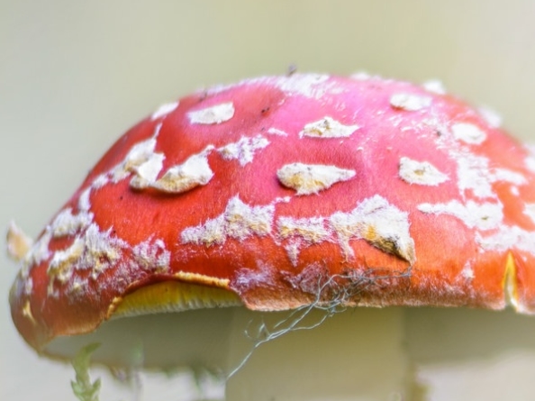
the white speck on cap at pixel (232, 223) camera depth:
13.3 centimeters
